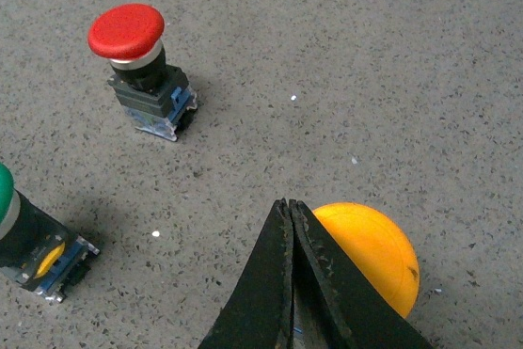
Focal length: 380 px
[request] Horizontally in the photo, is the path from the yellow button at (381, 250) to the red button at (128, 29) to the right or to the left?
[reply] left
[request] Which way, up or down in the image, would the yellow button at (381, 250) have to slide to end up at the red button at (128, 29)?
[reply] up
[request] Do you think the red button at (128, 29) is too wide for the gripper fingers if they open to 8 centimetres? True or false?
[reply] false
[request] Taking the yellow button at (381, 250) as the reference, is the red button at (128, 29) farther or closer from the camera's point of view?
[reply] farther
